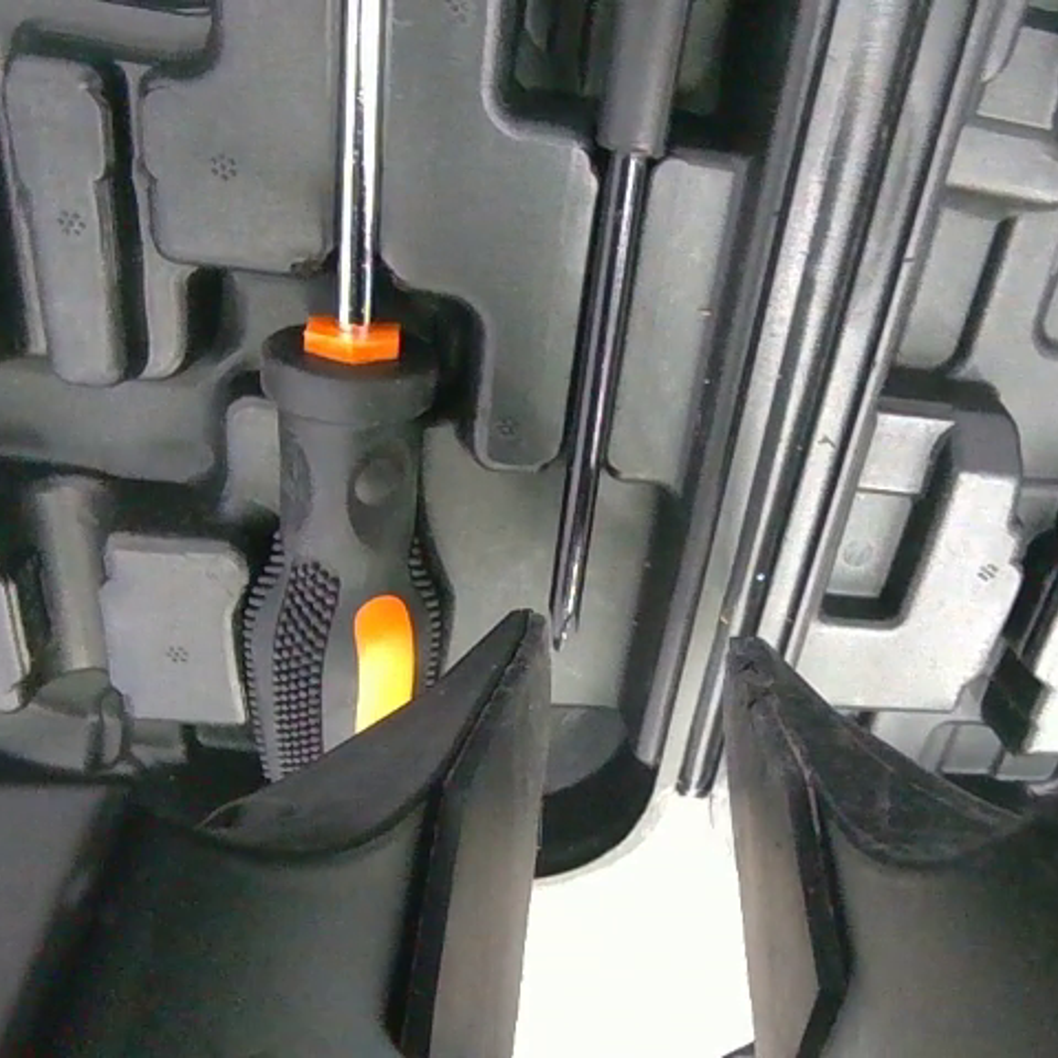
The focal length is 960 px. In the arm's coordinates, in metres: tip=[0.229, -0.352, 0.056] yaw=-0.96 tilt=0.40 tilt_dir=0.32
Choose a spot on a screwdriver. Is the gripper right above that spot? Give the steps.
Screwdriver: at (635, 109)
Spot straight below the gripper: (620, 589)
Offset right in the image ≈ 0.002 m
Offset up in the image ≈ 0.077 m
Image right, in the arm's axes = (cos(yaw), sin(yaw)) = (cos(-0.96), sin(-0.96)) = (0.574, -0.819)
Image up, in the arm's axes = (-sin(yaw), cos(yaw)) = (0.819, 0.574)
Move = offset right · image right + offset up · image up = 0.002 · (0.574, -0.819) + 0.077 · (0.819, 0.574) = (0.064, 0.043) m
Target = tip + move = (0.229, -0.352) + (0.064, 0.043) = (0.293, -0.309) m
Length of the move = √(0.064² + 0.043²) = 0.077 m
Lined up (within 0.02 m)? 0.077 ≥ 0.02, so no
